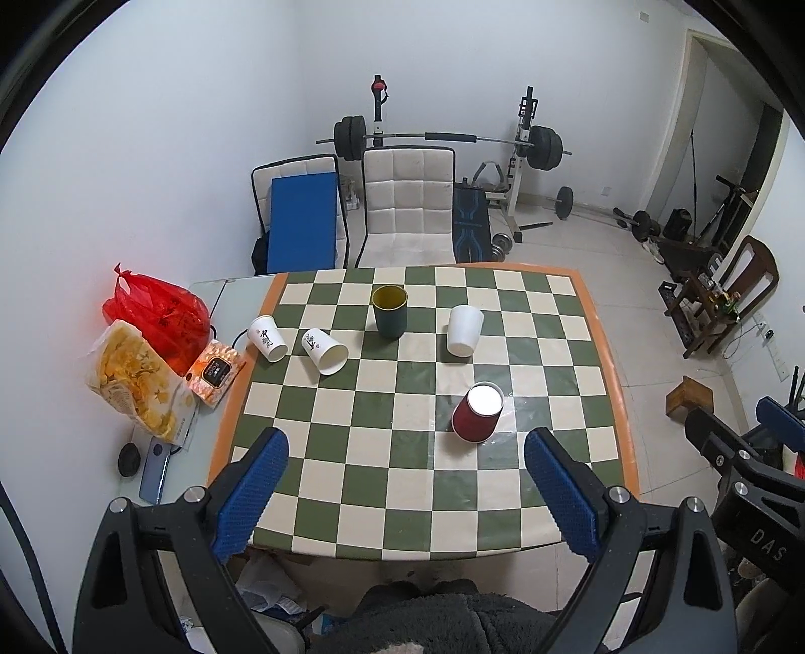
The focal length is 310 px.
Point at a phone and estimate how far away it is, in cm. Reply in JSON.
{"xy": [155, 470], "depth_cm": 48.6}
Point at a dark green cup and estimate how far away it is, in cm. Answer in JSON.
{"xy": [389, 310], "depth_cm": 59.9}
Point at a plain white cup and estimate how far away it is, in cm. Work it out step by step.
Position in the image: (464, 330)
Edges: (458, 357), (469, 305)
Apparent size = √((469 − 458)² + (357 − 305)²) = 53 px
Real size ≈ 11.1 cm
Distance = focal length × real size ÷ apparent size = 310 × 11.1 ÷ 53 = 64.9 cm
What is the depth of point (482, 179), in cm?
221.7
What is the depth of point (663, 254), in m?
2.008
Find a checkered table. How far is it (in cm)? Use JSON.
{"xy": [392, 478], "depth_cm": 51.5}
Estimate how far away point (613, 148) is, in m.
1.821
